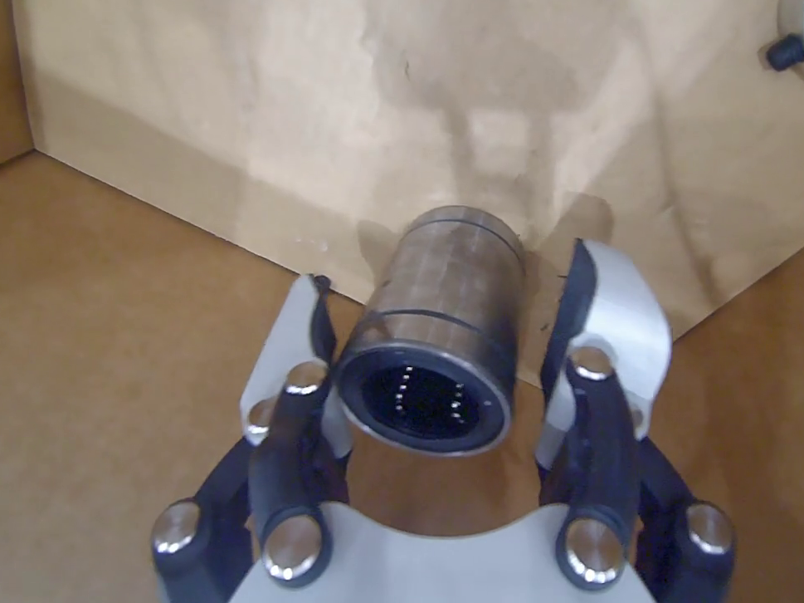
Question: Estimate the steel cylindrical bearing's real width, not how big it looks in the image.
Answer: 4.4 centimetres

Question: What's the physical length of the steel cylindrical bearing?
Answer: 8.1 centimetres

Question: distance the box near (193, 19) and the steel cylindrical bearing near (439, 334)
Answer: 12.4 centimetres

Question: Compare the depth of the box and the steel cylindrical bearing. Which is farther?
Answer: the box

